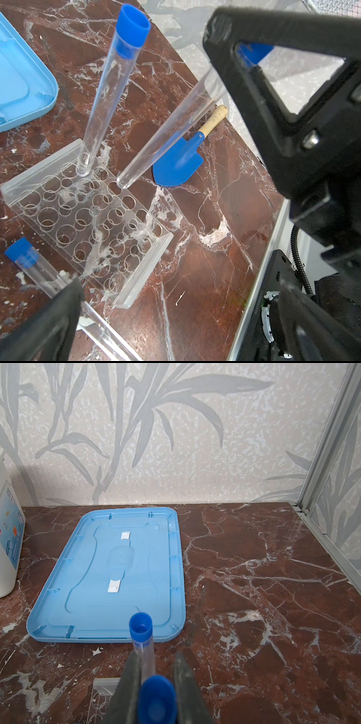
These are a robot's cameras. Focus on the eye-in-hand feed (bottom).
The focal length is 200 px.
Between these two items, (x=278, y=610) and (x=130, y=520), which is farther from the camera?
(x=130, y=520)

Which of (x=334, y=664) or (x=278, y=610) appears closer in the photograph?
(x=334, y=664)

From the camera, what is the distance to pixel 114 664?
265mm

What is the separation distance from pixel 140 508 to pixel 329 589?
1.365 feet

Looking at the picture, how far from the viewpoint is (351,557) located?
48.9 cm

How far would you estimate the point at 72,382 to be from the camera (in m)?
0.444

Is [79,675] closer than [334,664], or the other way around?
[79,675]

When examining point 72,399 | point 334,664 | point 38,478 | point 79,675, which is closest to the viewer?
point 79,675

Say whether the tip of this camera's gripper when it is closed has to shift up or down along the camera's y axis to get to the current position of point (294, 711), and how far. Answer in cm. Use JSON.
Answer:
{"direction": "down", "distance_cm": 12.4}

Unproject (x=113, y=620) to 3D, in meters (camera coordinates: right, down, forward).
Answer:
(-0.107, 0.113, 0.305)

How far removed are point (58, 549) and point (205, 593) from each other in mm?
335

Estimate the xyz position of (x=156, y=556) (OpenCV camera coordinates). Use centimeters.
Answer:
(-5.2, 2.6, 41.0)

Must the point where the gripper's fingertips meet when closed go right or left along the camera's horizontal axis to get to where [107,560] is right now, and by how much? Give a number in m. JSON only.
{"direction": "left", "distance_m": 0.137}

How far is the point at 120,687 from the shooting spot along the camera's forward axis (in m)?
0.070

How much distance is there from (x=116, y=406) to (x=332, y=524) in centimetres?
58.8

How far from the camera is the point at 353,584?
0.388 m

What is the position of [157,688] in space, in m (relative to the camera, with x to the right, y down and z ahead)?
(-0.010, 0.054, 0.081)

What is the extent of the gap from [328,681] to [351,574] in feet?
0.823

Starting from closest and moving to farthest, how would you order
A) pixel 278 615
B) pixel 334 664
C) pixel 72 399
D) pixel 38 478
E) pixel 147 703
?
pixel 147 703, pixel 334 664, pixel 278 615, pixel 72 399, pixel 38 478

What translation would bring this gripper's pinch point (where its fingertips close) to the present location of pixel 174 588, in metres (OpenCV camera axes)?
(0.001, 0.023, 0.262)

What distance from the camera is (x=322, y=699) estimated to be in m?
0.255

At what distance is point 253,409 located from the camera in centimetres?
49.9

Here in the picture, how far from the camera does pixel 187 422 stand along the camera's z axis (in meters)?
0.507

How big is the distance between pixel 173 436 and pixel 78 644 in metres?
0.481

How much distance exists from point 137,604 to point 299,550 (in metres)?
0.337

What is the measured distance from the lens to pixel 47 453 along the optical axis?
530 mm

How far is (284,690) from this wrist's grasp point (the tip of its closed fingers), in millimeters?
241
